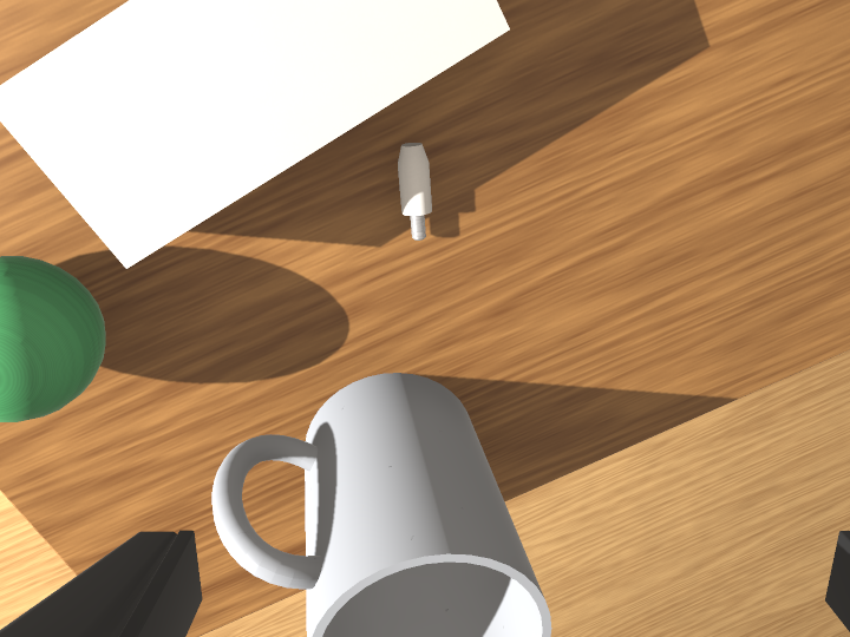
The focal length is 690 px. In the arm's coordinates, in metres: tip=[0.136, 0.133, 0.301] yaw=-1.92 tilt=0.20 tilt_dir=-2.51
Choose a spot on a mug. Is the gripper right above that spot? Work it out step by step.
Mug: pixel (390, 517)
Where the gripper would land: (365, 180)
Error right in the picture ≈ -0.004 m
Error up in the picture ≈ -0.086 m
Picture right, in the arm's axes = (cos(yaw), sin(yaw)) = (cos(-1.92), sin(-1.92)) = (-0.342, -0.940)
Picture up, in the arm's axes = (-sin(yaw), cos(yaw)) = (0.940, -0.342)
Move = error right × picture right + error up × picture up = -0.004 × (-0.342, -0.940) + (-0.086) × (0.940, -0.342) = (-0.079, 0.033) m
New position = tip + move = (0.136, 0.133) + (-0.079, 0.033) = (0.057, 0.166) m
Length of the move = √((-0.079)² + 0.033²) = 0.086 m
Lined up (within 0.02 m)? 0.086 ≥ 0.02, so no
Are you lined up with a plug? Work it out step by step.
Plug: pixel (414, 186)
Where the gripper would land: (365, 180)
Error right in the picture ≈ 0.017 m
Error up in the picture ≈ -0.001 m
Picture right, in the arm's axes = (cos(yaw), sin(yaw)) = (cos(-1.92), sin(-1.92)) = (-0.342, -0.940)
Picture up, in the arm's axes = (-sin(yaw), cos(yaw)) = (0.940, -0.342)
Move = error right × picture right + error up × picture up = 0.017 × (-0.342, -0.940) + (-0.001) × (0.940, -0.342) = (-0.007, -0.016) m
New position = tip + move = (0.136, 0.133) + (-0.007, -0.016) = (0.129, 0.117) m
Length of the move = √((-0.007)² + (-0.016)²) = 0.017 m
Lined up (within 0.02 m)? 0.017 < 0.02, so yes
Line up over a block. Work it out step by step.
Block: pixel (218, 99)
Where the gripper would land: (365, 180)
Error right in the picture ≈ -0.045 m
Error up in the picture ≈ 0.036 m
Picture right, in the arm's axes = (cos(yaw), sin(yaw)) = (cos(-1.92), sin(-1.92)) = (-0.342, -0.940)
Picture up, in the arm's axes = (-sin(yaw), cos(yaw)) = (0.940, -0.342)
Move = error right × picture right + error up × picture up = -0.045 × (-0.342, -0.940) + 0.036 × (0.940, -0.342) = (0.049, 0.030) m
New position = tip + move = (0.136, 0.133) + (0.049, 0.030) = (0.185, 0.163) m
Length of the move = √(0.049² + 0.030²) = 0.057 m
Lined up before the move (within 0.02 m)? 0.057 ≥ 0.02, so no
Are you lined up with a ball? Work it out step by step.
Ball: pixel (45, 339)
Where the gripper would land: (365, 180)
Error right in the picture ≈ -0.106 m
Error up in the picture ≈ -0.036 m
Picture right, in the arm's axes = (cos(yaw), sin(yaw)) = (cos(-1.92), sin(-1.92)) = (-0.342, -0.940)
Picture up, in the arm's axes = (-sin(yaw), cos(yaw)) = (0.940, -0.342)
Move = error right × picture right + error up × picture up = -0.106 × (-0.342, -0.940) + (-0.036) × (0.940, -0.342) = (0.002, 0.112) m
New position = tip + move = (0.136, 0.133) + (0.002, 0.112) = (0.138, 0.245) m
Length of the move = √(0.002² + 0.112²) = 0.112 m
Lined up (within 0.02 m)? 0.112 ≥ 0.02, so no
